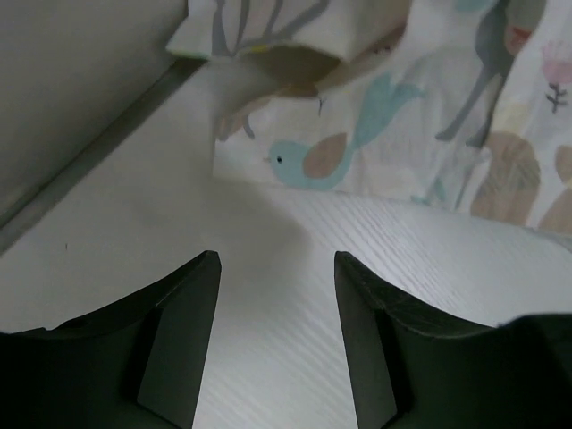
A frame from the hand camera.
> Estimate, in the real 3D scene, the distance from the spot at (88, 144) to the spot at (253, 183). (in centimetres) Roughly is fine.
about 8 cm
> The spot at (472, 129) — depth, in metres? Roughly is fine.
about 0.16 m
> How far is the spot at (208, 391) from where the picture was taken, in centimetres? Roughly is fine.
about 18 cm
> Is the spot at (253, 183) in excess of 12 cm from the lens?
yep
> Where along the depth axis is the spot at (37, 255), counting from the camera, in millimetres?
about 158 mm
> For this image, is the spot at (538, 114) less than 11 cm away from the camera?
nope
